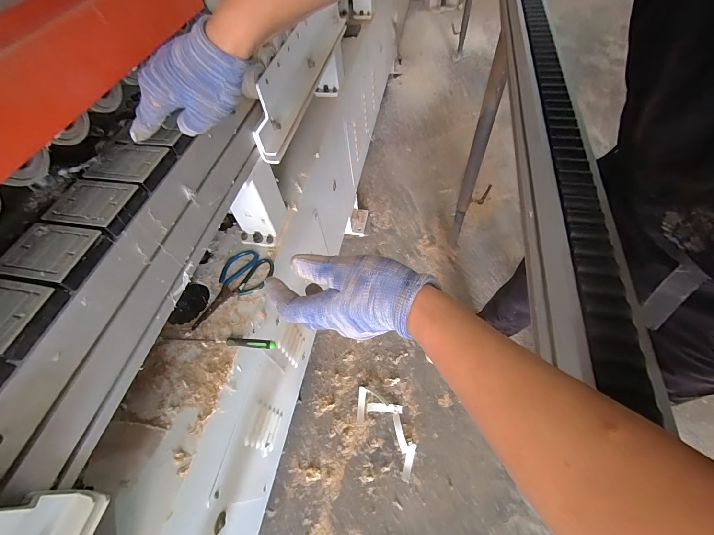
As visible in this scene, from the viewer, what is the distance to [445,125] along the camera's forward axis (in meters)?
1.805

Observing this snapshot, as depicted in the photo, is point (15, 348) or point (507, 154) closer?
point (15, 348)

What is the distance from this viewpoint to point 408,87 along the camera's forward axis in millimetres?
1967

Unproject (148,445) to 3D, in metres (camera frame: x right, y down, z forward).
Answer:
(-0.324, 0.277, 0.486)

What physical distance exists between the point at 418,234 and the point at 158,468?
46.99 inches

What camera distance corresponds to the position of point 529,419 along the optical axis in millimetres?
154

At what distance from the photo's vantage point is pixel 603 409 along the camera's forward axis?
0.151m

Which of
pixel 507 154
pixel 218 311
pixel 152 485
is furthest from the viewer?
pixel 507 154

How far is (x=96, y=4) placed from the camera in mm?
266

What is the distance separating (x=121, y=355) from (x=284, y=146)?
17.13 inches

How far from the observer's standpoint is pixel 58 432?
0.955ft

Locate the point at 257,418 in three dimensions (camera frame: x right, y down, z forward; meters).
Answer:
(-0.214, 0.325, 0.670)

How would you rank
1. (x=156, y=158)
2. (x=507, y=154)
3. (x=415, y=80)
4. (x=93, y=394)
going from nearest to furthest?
(x=93, y=394), (x=156, y=158), (x=507, y=154), (x=415, y=80)

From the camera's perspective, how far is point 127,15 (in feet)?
0.978

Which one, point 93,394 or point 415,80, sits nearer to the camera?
point 93,394

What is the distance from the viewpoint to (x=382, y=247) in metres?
1.373

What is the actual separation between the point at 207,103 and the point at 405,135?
5.356 feet

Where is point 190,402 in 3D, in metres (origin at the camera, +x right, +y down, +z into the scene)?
(-0.275, 0.223, 0.517)

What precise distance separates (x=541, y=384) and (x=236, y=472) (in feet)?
2.174

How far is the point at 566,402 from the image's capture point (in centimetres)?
15.2

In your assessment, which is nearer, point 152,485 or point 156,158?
point 156,158

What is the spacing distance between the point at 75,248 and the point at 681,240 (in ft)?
1.747

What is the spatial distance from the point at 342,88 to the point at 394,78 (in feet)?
3.780
